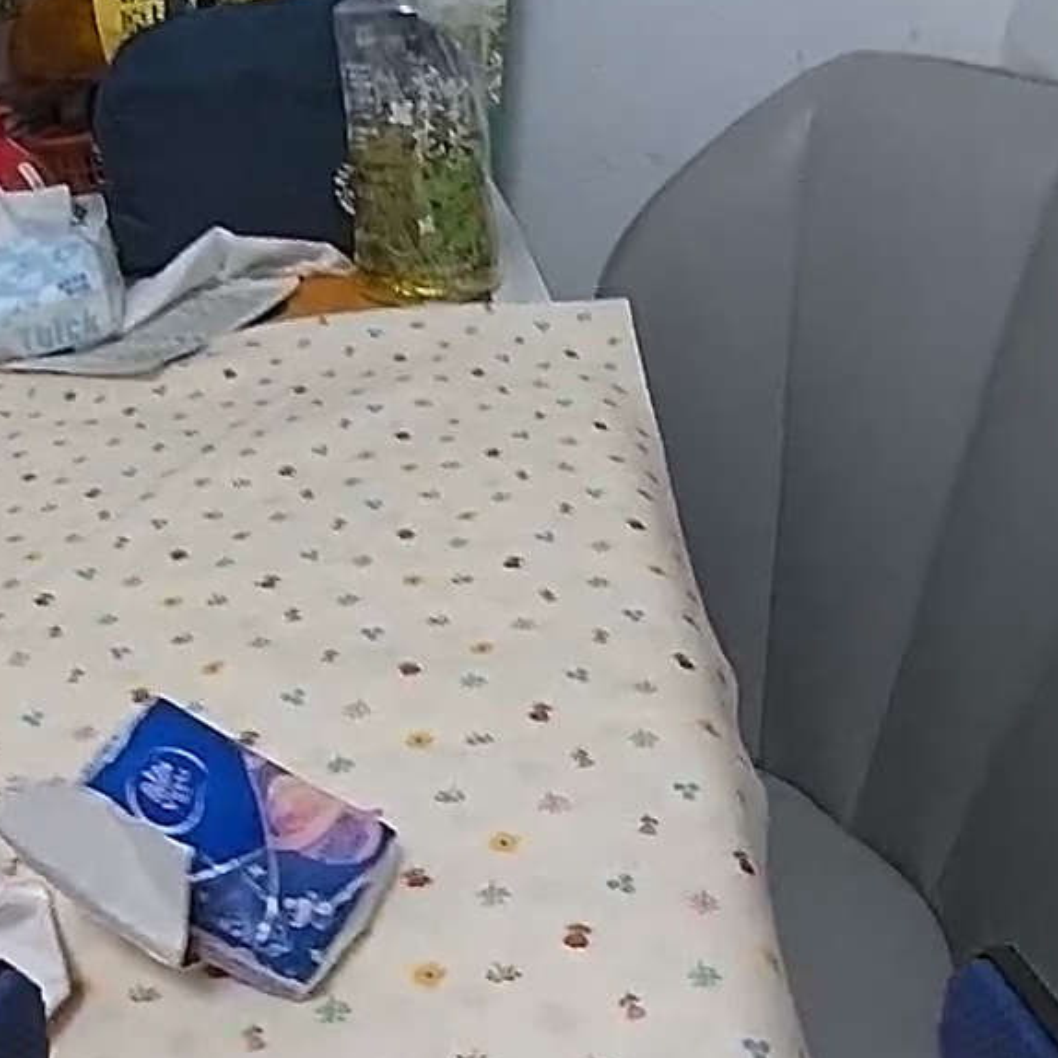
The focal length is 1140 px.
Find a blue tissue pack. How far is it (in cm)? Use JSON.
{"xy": [288, 865], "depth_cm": 26.5}
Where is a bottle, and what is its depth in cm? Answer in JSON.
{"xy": [400, 48], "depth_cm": 57.1}
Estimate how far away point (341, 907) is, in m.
0.27
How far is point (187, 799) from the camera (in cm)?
26.6
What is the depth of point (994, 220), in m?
0.55
